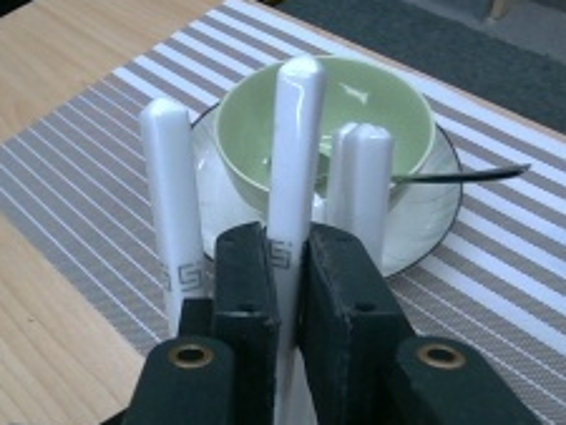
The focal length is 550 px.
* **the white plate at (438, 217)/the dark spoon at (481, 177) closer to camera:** the dark spoon
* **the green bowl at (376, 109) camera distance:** 345 millimetres
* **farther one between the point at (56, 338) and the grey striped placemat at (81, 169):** the grey striped placemat at (81, 169)
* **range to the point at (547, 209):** 356 millimetres
